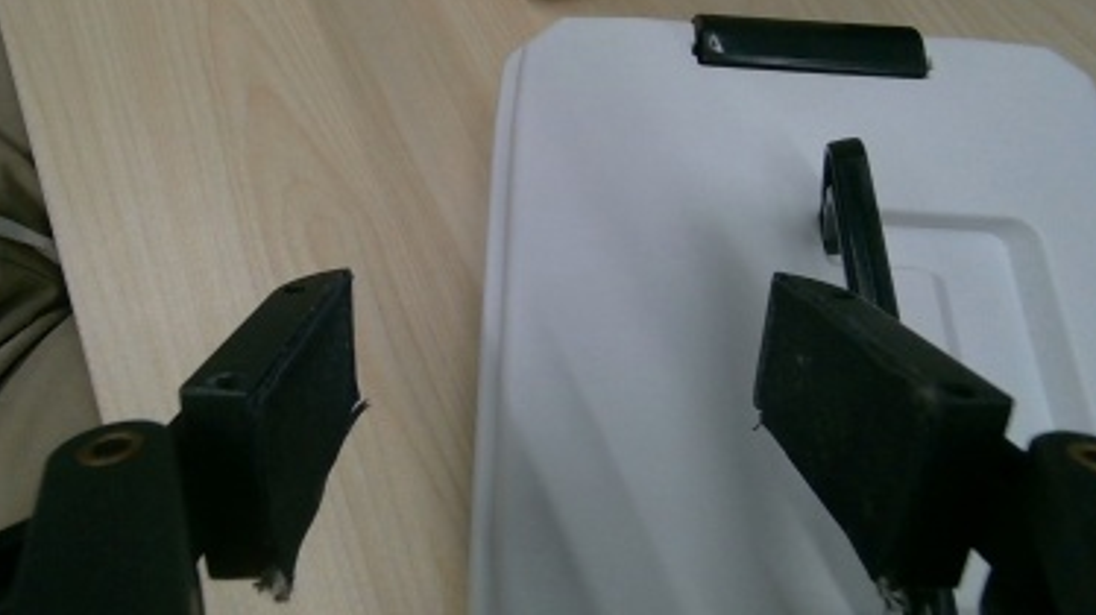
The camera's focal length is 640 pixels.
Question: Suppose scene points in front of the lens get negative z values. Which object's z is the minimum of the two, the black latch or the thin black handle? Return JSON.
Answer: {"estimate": "the black latch"}

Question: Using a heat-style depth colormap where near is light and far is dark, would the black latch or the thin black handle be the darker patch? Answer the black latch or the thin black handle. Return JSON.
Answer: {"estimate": "the black latch"}

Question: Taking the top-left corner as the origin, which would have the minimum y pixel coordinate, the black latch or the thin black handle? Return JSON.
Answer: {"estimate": "the black latch"}

